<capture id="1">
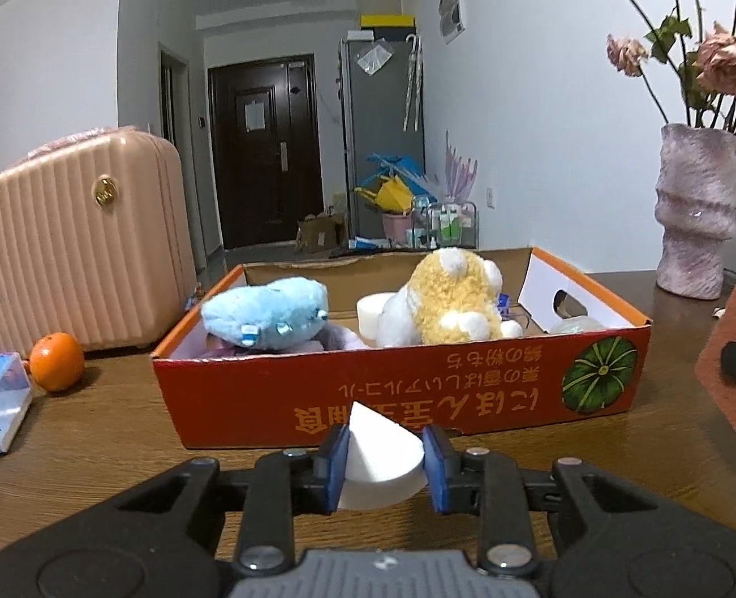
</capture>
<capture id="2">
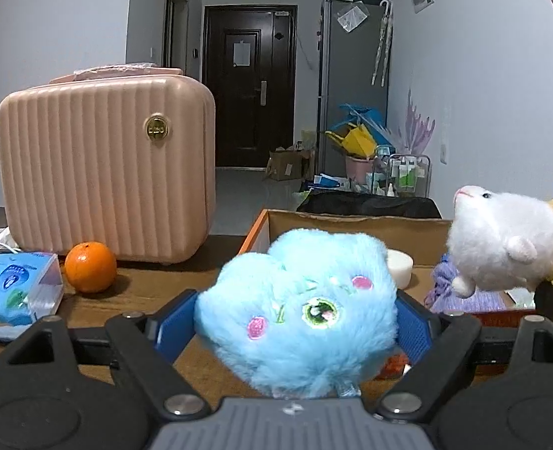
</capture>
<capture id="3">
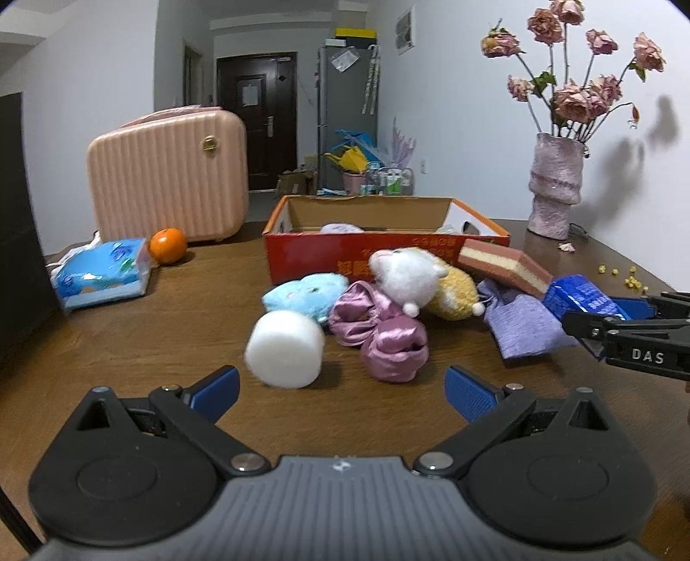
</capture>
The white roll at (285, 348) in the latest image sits 23.5 centimetres from the camera.
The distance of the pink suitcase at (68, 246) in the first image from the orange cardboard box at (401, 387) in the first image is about 37.4 centimetres.
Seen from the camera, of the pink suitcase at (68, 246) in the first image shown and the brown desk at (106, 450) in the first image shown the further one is the pink suitcase.
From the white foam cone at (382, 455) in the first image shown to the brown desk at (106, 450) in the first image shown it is 23.9 centimetres.
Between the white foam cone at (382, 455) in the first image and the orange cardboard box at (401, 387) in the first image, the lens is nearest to the white foam cone.
